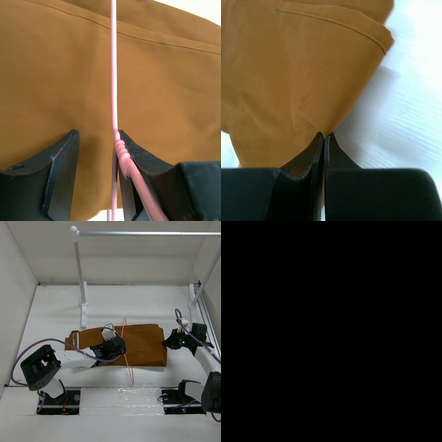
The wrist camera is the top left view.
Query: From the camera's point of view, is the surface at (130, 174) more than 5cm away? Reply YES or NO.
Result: YES.
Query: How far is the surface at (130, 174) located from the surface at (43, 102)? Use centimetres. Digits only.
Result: 12.0
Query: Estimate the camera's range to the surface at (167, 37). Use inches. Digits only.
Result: 9.2
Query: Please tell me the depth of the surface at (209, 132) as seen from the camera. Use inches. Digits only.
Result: 9.9
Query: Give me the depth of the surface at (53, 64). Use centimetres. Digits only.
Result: 16.8
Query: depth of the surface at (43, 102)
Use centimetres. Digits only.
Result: 16.3
